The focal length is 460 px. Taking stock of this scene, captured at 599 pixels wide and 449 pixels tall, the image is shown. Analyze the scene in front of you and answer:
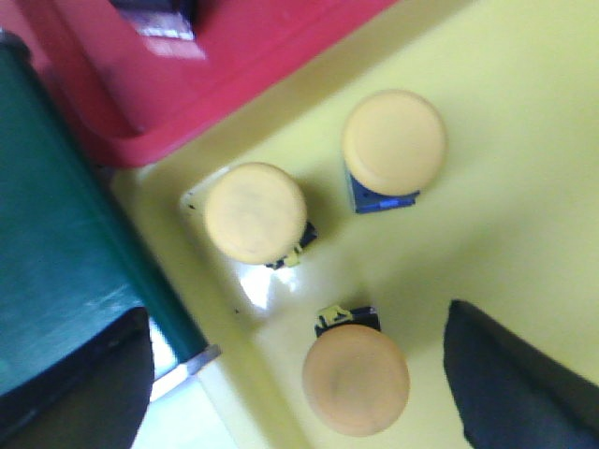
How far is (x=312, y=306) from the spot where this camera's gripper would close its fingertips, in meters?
0.123

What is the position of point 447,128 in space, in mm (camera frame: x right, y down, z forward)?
(78, -44, 240)

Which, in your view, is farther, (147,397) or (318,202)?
(318,202)

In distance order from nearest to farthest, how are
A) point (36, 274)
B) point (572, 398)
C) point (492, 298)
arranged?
point (572, 398)
point (36, 274)
point (492, 298)

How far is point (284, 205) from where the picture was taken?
0.552 ft

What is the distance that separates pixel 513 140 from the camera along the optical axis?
236 mm

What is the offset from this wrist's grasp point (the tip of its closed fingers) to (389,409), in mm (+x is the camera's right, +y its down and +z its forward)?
(28, 34, 40)

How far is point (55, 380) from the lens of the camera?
80 mm

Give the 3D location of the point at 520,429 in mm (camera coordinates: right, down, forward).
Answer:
(39, 37, 81)

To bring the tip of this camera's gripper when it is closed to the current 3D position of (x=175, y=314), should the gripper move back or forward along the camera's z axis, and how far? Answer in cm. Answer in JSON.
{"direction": "forward", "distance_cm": 6.6}

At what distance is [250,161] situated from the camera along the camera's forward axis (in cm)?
24.7

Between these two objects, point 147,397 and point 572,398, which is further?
point 147,397

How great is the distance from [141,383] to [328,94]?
7.12 inches

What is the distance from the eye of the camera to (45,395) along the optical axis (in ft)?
0.246

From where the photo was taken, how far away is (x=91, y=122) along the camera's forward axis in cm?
22.0

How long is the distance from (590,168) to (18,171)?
0.857 feet

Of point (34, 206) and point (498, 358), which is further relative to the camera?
point (34, 206)

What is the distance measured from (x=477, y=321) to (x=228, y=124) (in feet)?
0.523

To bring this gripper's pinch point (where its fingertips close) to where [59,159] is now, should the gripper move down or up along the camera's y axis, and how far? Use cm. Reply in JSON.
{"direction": "up", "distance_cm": 5.4}

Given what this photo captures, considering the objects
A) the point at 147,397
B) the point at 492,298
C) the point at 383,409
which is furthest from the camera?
the point at 492,298

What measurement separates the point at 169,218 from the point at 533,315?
0.188 meters

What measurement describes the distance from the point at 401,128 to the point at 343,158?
0.257ft

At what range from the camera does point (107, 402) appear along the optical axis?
8.8cm

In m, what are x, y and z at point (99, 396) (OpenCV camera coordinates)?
(-0.036, 0.033, 0.085)

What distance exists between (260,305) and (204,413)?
61mm

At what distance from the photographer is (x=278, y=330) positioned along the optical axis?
0.239 m

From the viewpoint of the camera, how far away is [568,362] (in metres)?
0.223
